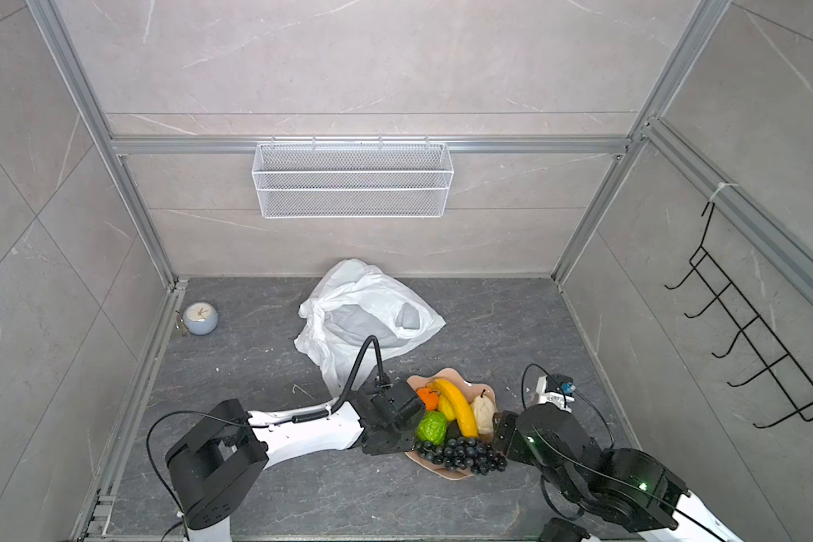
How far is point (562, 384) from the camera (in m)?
0.62
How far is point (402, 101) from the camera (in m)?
0.87
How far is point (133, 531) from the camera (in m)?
0.80
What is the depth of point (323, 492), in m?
0.84
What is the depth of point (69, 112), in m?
0.84
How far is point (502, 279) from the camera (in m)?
1.24
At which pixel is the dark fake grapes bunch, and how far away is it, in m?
(474, 456), 0.791 m
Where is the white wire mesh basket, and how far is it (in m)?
(420, 185), 0.896 m
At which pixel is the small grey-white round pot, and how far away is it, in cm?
(200, 318), 108.1 cm
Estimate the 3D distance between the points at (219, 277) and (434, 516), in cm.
87.0
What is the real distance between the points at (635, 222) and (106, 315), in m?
1.26
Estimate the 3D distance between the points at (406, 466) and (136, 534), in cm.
55.0
